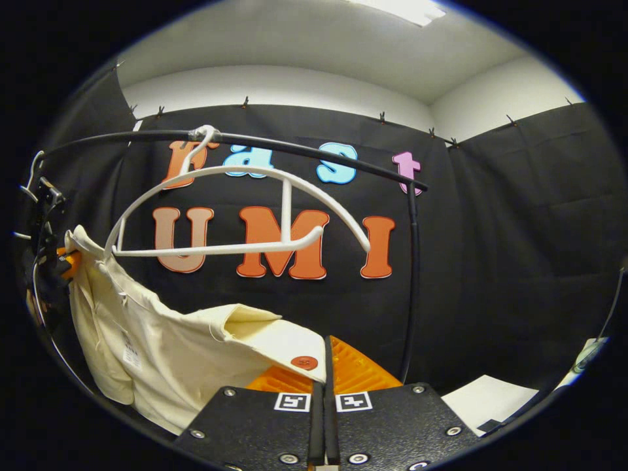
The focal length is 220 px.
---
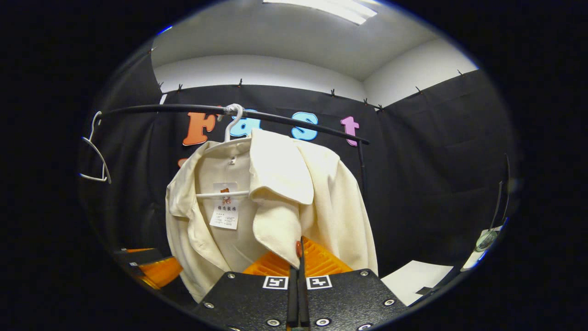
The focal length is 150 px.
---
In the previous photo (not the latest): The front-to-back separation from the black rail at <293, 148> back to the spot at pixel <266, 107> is 64 centimeters.
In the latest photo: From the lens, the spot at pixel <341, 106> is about 118 centimeters away.
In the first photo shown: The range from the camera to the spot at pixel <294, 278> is 90 centimeters.
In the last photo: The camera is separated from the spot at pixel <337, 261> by 9 centimeters.
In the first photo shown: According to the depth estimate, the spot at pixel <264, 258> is 89 centimeters from the camera.
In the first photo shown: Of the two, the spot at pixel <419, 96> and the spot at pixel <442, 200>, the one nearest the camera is the spot at pixel <442, 200>.
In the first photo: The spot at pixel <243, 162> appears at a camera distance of 88 centimeters.
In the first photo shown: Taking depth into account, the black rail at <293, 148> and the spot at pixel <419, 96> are 268 centimeters apart.
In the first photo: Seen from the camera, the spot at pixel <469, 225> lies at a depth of 103 centimeters.
